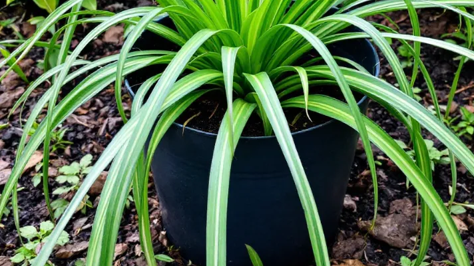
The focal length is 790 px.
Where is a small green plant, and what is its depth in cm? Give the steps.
Pixel: (71, 183)
Endpoints: (56, 217), (87, 153)
Size in pixels = sqrt((87 - 56)^2 + (217 - 153)^2) = 71 px
Actual size ≈ 9.2 cm
Depth = focal length * actual size / size in pixels = 790 * 9.2 / 71 = 102.4 cm
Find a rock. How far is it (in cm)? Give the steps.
Pixel: (393, 229)
Endpoints: (359, 226), (417, 231)
Size in pixels = sqrt((417 - 359)^2 + (231 - 226)^2) = 58 px
Actual size ≈ 7.0 cm
Depth = focal length * actual size / size in pixels = 790 * 7.0 / 58 = 95.3 cm
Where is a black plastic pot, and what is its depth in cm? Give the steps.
Pixel: (256, 186)
Endpoints: (164, 226), (356, 142)
Size in pixels = sqrt((356 - 164)^2 + (226 - 142)^2) = 210 px
Actual size ≈ 22.0 cm
Depth = focal length * actual size / size in pixels = 790 * 22.0 / 210 = 82.8 cm
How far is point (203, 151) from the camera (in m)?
0.785
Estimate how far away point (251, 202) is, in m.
0.813
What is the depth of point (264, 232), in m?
0.840
